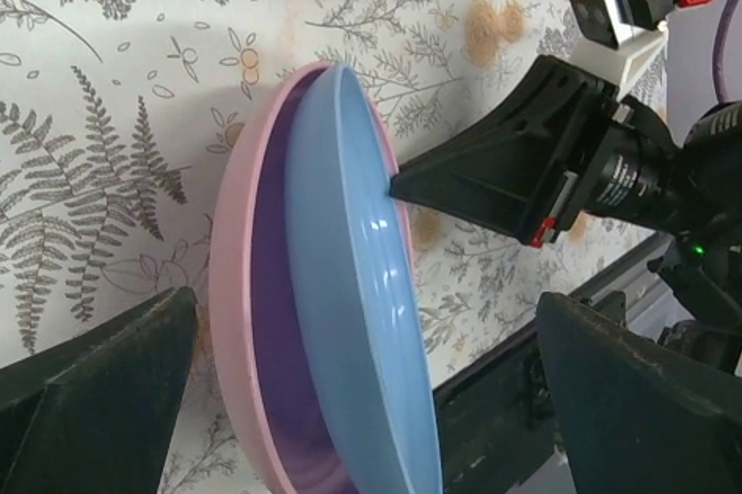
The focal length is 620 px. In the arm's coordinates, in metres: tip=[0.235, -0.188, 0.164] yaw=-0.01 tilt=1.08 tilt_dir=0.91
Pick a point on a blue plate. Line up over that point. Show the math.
Blue plate: at (353, 281)
Spot straight below the gripper: (239, 276)
Error right in the picture ≈ 0.017 m
Error up in the picture ≈ 0.000 m
Picture right, in the arm's axes = (cos(yaw), sin(yaw)) = (cos(-0.01), sin(-0.01)) = (1.000, -0.010)
Picture up, in the arm's axes = (-sin(yaw), cos(yaw)) = (0.010, 1.000)
Move = error right × picture right + error up × picture up = 0.017 × (1.000, -0.010) + 0.000 × (0.010, 1.000) = (0.017, 0.000) m
Goal = tip + move = (0.235, -0.188) + (0.017, 0.000) = (0.252, -0.188) m
Length of the move = √(0.017² + 0.000²) = 0.017 m
Already lined up (within 0.02 m)? 0.017 < 0.02, so yes
